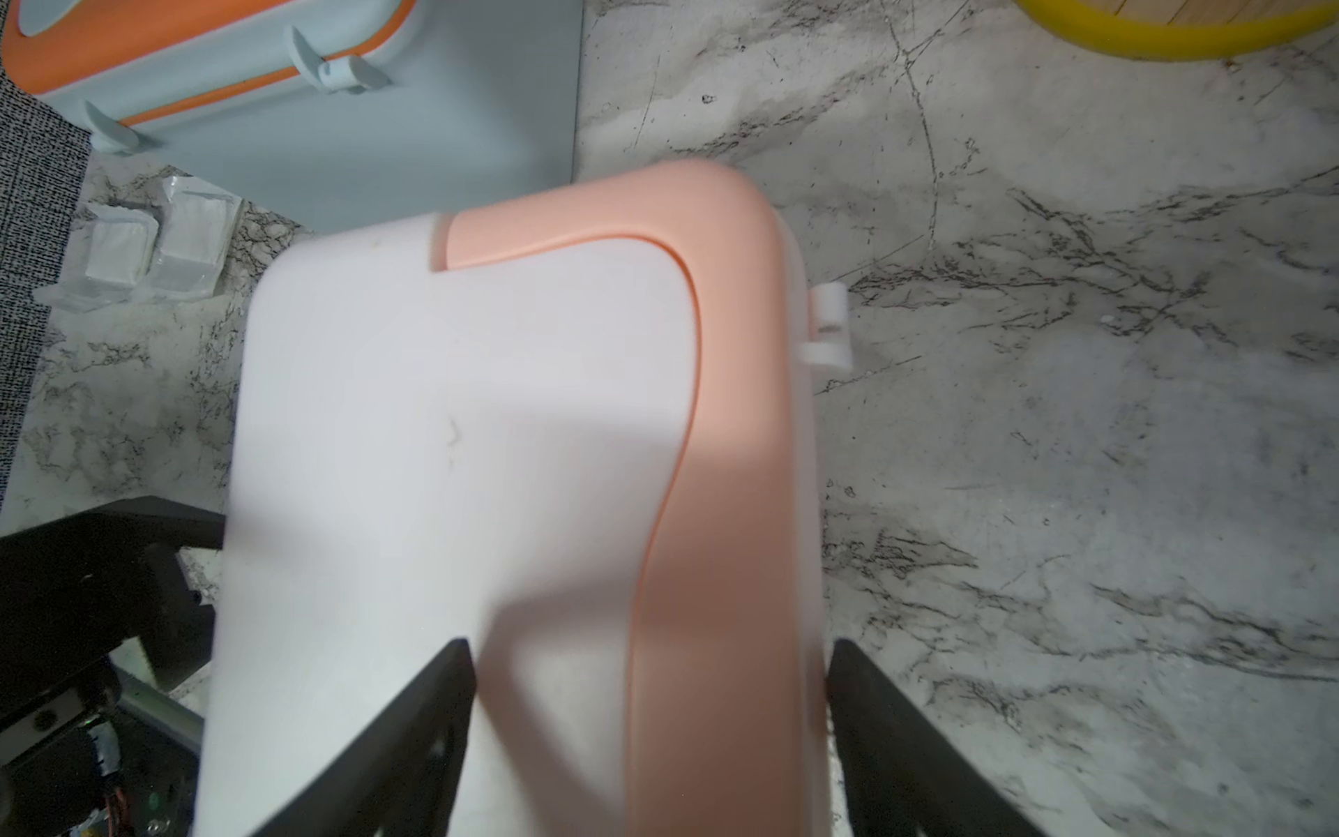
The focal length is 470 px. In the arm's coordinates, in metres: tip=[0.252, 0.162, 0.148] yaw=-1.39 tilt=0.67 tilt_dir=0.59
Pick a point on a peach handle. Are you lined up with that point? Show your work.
Peach handle: at (725, 435)
Where the gripper would land, going straight down: (655, 673)
Gap right in the picture: about 0.017 m
Gap up in the picture: about 0.045 m
Picture right, in the arm's axes = (cos(yaw), sin(yaw)) = (cos(-1.39), sin(-1.39)) = (0.180, -0.984)
Picture up, in the arm's axes = (-sin(yaw), cos(yaw)) = (0.984, 0.180)
Move = gap right * picture right + gap up * picture up = 0.017 * (0.180, -0.984) + 0.045 * (0.984, 0.180) = (0.047, -0.009) m
New position = tip + move = (0.252, 0.162) + (0.047, -0.009) = (0.299, 0.153) m
Distance to move = sqrt(0.047^2 + (-0.009)^2) = 0.048 m
Lined up (within 0.02 m)? 0.048 >= 0.02, so no
